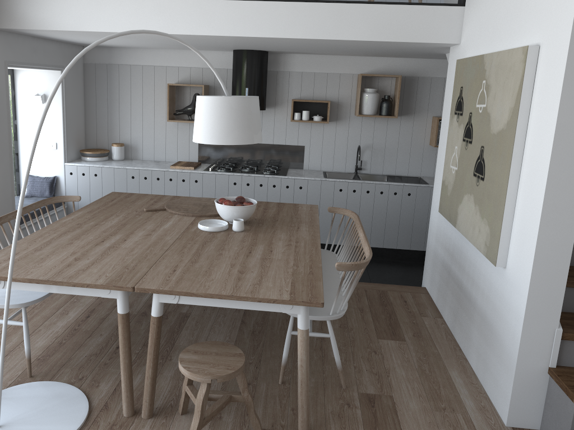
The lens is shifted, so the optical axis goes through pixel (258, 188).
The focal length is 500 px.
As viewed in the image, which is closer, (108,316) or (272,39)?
(108,316)

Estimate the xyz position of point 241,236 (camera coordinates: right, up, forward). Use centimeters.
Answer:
(-11, -33, 335)

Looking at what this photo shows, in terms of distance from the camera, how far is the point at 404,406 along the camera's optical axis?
9.23ft

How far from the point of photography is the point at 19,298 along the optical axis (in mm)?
2929

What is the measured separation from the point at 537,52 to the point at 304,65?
11.8 feet

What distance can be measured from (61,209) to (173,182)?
138 cm

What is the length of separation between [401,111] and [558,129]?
12.0 ft

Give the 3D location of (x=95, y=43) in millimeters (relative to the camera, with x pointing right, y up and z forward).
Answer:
(-819, 726, 2485)

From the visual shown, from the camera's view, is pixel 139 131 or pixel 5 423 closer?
pixel 5 423

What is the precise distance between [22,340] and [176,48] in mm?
3843

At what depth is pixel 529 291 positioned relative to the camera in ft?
8.29

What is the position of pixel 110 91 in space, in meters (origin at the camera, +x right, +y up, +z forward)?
(-1.88, 1.23, 6.28)

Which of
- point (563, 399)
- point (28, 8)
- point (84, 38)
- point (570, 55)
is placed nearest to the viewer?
point (570, 55)

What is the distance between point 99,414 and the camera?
2.64m

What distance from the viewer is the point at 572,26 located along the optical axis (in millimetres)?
2264

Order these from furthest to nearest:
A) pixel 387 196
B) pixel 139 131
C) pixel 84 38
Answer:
1. pixel 139 131
2. pixel 387 196
3. pixel 84 38

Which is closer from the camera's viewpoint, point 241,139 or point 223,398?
point 223,398

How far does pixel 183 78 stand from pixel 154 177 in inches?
51.7

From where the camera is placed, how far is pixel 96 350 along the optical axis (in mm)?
3258

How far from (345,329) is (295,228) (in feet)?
2.82

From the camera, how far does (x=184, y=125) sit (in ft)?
20.6

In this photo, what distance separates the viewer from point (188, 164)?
19.9 feet

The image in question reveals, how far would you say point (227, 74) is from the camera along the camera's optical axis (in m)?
6.09
